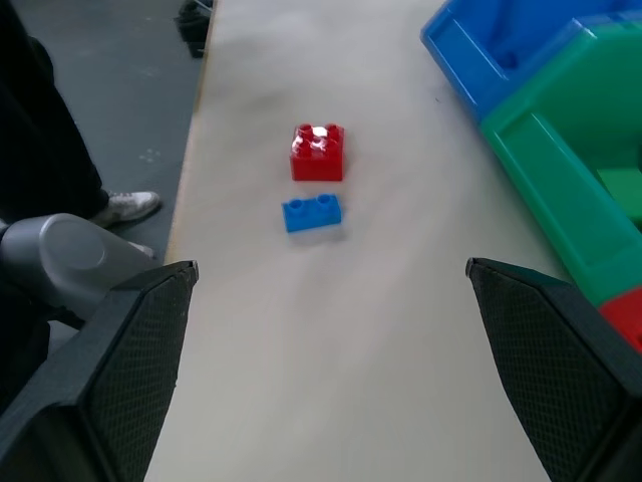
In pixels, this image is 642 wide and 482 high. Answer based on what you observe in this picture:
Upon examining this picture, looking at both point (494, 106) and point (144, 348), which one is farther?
point (494, 106)

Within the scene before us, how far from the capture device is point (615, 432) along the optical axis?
5.7 centimetres

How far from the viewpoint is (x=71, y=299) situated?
0.356 m

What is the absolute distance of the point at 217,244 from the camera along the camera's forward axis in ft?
0.722

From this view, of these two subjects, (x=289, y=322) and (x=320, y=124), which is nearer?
(x=289, y=322)

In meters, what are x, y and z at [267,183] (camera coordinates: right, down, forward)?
(-0.030, -0.035, 0.250)

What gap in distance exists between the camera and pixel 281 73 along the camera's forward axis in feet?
1.104

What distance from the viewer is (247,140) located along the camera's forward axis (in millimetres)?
279

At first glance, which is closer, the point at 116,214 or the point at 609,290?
the point at 609,290

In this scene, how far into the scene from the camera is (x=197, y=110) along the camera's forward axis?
11.89 inches

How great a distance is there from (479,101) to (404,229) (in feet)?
0.292

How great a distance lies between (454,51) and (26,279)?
0.385 meters

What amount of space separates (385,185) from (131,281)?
0.619ft

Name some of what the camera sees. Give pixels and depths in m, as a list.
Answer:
- blue block [312,211]: 0.221 m

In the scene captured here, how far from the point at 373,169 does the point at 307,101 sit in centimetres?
9.3

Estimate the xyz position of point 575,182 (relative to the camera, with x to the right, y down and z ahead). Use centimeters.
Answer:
(11.6, -2.5, 17.5)

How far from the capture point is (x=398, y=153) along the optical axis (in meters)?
0.264

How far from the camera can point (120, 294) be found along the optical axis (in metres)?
0.073
